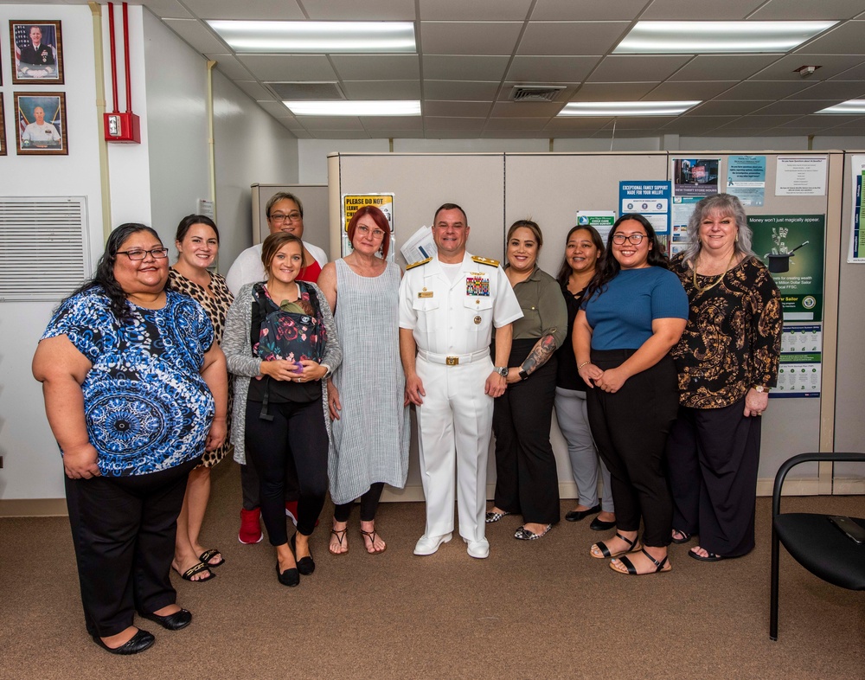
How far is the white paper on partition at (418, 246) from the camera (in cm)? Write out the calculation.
Opposite edges: (401, 253), (433, 238)
Real span ≈ 20.2 cm
Span in the image = √((433 − 401)² + (253 − 238)²) = 35 px
Focal length ≈ 610 px
Depth = focal length × real span / span in the image = 610 × 20.2 / 35 = 352.1 cm
